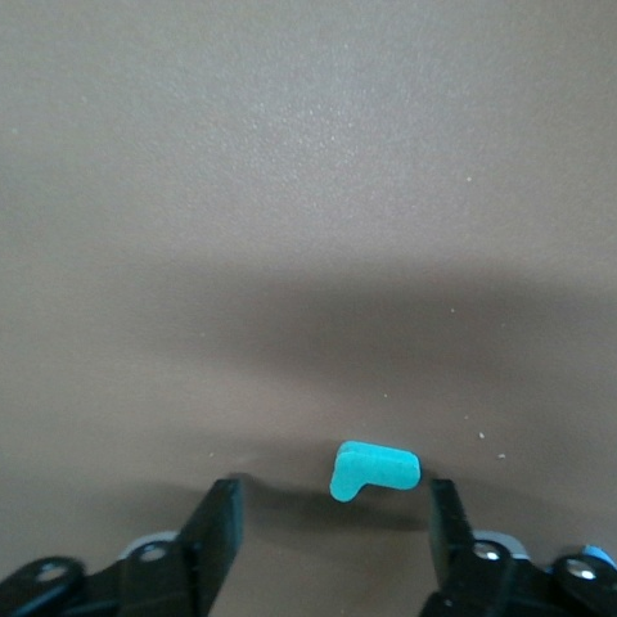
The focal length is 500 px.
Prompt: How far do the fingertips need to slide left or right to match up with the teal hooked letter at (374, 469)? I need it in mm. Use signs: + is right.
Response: 13

